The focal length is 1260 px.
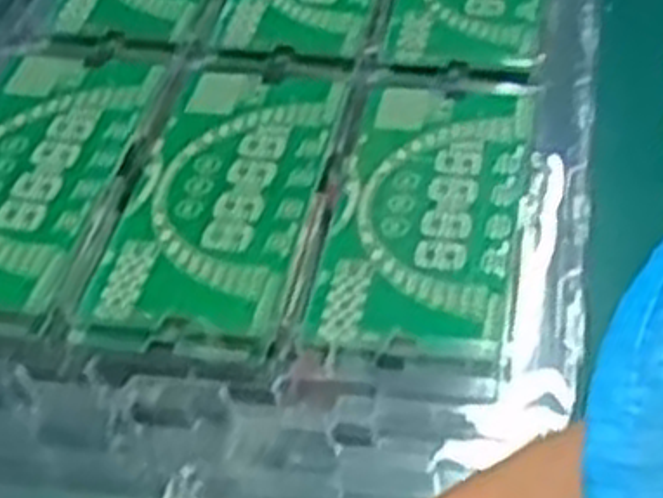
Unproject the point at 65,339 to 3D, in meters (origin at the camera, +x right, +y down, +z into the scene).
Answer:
(-0.146, 0.049, 0.715)

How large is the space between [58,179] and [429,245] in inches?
9.20

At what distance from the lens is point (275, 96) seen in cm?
84.2

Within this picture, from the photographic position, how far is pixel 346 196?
0.78 metres

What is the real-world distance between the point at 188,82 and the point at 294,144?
105mm

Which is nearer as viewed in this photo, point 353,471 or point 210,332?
point 353,471

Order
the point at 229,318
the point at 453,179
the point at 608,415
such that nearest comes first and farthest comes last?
the point at 608,415, the point at 229,318, the point at 453,179

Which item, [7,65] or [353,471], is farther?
[7,65]

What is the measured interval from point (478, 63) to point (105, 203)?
276mm

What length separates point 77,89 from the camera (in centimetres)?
85.3

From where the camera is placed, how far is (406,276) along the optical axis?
2.372ft

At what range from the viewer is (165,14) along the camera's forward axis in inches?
36.70

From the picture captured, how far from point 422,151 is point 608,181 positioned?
604 millimetres

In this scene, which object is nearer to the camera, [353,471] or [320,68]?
[353,471]

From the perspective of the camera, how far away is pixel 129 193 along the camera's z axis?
2.580 ft

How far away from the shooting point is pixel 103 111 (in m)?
0.84

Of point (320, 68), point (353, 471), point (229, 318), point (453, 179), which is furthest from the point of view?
point (320, 68)

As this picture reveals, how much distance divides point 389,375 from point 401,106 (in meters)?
0.22

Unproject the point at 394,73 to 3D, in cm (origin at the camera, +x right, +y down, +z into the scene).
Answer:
(4.4, -12.1, 86.5)

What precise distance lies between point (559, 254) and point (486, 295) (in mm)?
49

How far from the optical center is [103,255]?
0.75 m

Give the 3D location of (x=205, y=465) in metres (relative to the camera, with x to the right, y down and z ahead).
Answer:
(-0.059, 0.103, 0.614)

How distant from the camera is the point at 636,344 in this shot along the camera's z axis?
13.77 inches
